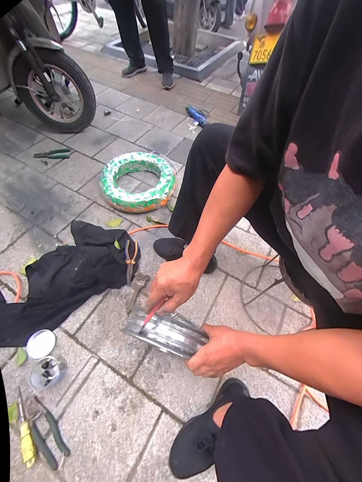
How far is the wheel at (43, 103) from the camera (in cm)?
103.4
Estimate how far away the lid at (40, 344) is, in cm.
63.3
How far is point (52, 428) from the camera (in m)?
0.526
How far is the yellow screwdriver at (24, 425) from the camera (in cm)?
53.3
